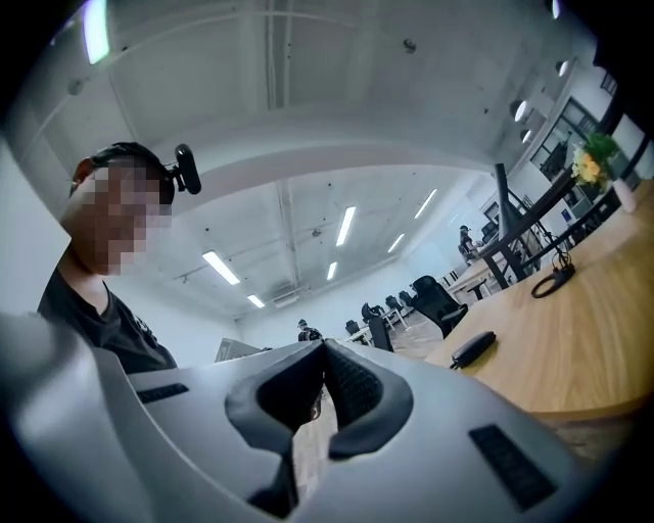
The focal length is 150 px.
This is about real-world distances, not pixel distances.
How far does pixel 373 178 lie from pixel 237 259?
381.2 centimetres

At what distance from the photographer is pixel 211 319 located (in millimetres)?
3738

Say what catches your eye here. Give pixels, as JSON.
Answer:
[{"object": "telephone", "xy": [472, 348]}]

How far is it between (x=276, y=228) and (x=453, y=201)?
570.5 cm

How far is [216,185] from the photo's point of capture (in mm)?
820

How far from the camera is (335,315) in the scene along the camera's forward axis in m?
5.29

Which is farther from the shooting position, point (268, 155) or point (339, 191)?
point (339, 191)

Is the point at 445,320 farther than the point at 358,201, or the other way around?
the point at 358,201

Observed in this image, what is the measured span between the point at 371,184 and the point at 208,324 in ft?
18.86

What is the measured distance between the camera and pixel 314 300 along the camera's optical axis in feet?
18.43

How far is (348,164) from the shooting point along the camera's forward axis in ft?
3.87

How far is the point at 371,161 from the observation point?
124.5 cm

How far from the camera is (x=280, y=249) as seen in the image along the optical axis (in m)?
3.79

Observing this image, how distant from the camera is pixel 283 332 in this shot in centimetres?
503.5

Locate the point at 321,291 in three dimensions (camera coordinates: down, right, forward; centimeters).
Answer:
(107.9, -20.2, 580.4)

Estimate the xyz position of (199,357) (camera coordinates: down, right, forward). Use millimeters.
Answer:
(2084, -2819, 2537)

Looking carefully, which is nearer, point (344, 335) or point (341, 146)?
point (341, 146)

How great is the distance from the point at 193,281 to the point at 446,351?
4.39 meters
